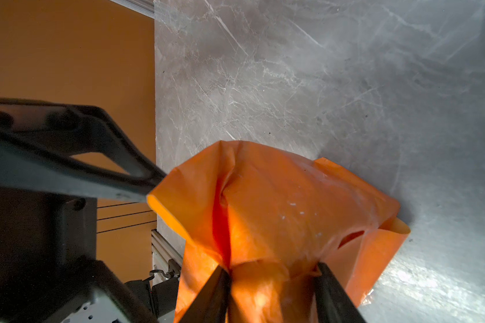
> In the image from the wrist camera, what shift lines the gripper up on the orange paper @ x=269, y=212? Give it in cm.
left: 0.2 centimetres and up: 3.0 centimetres
> how far do I still have to push forward to be even with the orange paper @ x=269, y=212
Give it in cm.
0.7 centimetres
